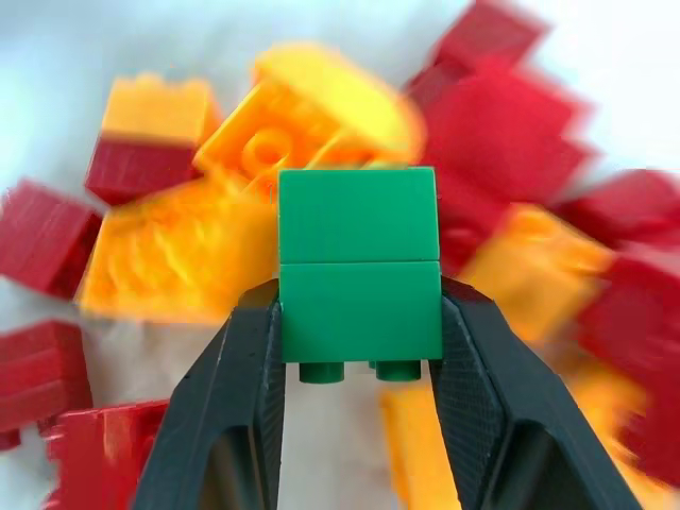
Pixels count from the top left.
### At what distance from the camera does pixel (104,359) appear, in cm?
13.2cm

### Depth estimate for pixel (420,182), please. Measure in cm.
8.8cm

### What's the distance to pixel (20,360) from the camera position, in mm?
119mm

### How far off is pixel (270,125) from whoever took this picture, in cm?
12.1cm

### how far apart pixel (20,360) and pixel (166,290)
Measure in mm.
53mm

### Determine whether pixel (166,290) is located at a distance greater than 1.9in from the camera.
yes

